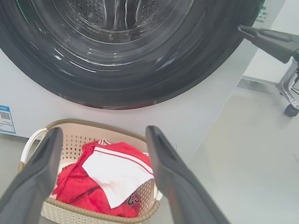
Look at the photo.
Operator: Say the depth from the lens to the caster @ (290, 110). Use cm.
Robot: Approx. 102.4 centimeters.
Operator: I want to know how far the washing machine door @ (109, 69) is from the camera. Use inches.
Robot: Approx. 15.4 inches.
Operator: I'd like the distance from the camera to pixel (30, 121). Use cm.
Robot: Approx. 45.3 centimeters.
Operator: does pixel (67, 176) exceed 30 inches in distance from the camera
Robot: No.
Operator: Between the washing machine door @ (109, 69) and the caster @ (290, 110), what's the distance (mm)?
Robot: Approx. 914 millimeters.
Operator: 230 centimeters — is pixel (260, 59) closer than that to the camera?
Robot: Yes.
